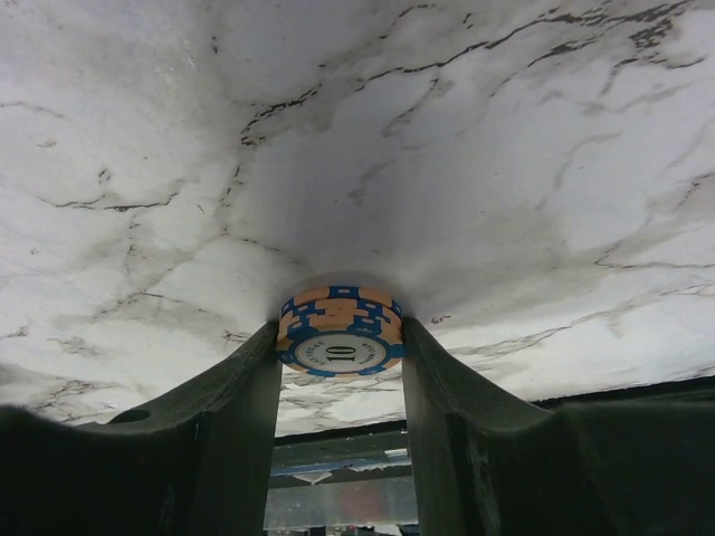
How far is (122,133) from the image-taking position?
0.083 meters

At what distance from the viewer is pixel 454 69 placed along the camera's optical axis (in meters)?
0.074

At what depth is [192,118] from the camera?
3.17 inches

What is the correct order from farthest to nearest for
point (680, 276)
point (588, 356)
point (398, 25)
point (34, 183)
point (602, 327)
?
1. point (588, 356)
2. point (602, 327)
3. point (680, 276)
4. point (34, 183)
5. point (398, 25)

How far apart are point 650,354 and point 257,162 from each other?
17.4 centimetres

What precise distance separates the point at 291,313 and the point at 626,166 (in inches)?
3.66

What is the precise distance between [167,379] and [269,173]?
0.429 ft

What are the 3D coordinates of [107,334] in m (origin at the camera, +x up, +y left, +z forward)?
(-0.022, 0.087, 0.151)

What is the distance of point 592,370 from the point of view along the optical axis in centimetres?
18.9

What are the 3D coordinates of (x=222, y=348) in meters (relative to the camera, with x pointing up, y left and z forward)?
(-0.029, 0.051, 0.162)

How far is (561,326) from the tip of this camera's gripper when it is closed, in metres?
0.077

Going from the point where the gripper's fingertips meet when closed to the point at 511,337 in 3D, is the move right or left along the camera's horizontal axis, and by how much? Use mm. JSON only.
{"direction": "right", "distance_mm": 61}

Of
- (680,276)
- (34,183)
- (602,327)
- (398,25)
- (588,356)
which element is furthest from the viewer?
(588,356)

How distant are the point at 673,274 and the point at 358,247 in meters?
0.094

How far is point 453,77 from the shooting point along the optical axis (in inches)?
2.96

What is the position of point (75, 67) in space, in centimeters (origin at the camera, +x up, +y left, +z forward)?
(3.4, 4.7, 7.2)

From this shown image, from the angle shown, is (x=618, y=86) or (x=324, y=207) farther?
(x=324, y=207)

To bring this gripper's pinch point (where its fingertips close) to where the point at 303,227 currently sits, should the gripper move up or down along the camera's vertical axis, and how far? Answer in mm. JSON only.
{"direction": "up", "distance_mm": 30}

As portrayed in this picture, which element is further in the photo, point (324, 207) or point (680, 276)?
point (680, 276)

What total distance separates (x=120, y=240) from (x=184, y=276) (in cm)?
2.0

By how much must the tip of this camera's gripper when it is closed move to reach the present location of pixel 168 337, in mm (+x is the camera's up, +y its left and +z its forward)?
(-4, 62, 5)

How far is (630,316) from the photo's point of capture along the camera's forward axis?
149 millimetres

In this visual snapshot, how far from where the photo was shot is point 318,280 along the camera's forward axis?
12.6 cm

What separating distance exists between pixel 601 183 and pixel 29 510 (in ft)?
0.353

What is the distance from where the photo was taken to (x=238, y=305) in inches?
5.36

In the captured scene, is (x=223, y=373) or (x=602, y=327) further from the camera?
(x=602, y=327)

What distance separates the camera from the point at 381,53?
71 mm
